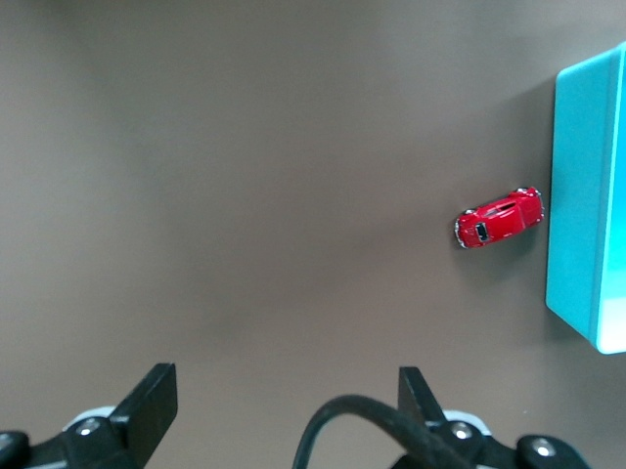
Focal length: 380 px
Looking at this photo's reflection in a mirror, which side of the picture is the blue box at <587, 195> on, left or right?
Left.
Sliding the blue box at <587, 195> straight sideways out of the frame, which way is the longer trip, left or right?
Left.
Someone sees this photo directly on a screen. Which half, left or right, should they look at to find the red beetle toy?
Right.
